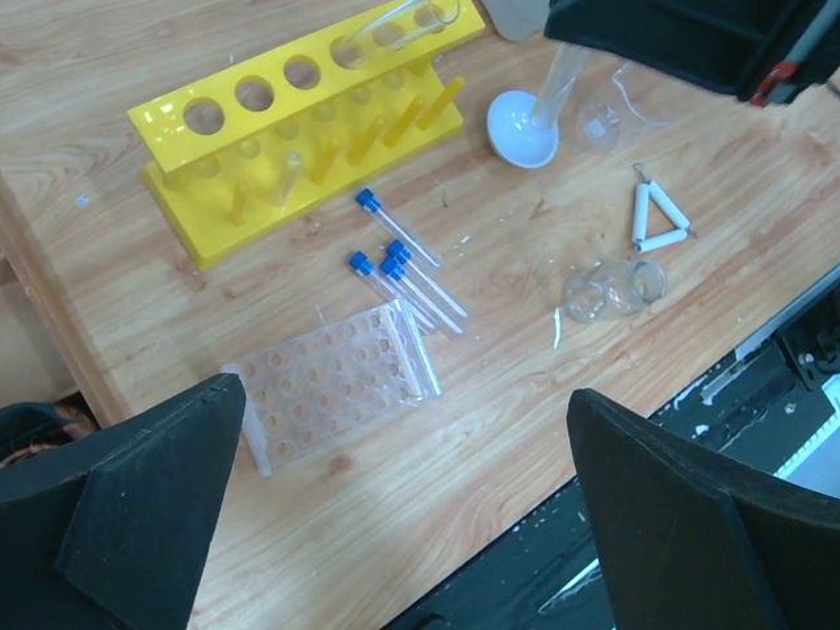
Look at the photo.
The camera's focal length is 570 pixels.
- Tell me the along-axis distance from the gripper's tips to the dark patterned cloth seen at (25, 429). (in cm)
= 5.3
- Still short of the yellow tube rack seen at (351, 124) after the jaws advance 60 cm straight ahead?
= no
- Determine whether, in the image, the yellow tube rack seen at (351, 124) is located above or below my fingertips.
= above
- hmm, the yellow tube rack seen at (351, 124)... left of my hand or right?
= left
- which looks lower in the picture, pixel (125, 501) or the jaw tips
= pixel (125, 501)
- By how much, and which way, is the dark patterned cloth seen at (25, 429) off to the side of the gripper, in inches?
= left: 7.5
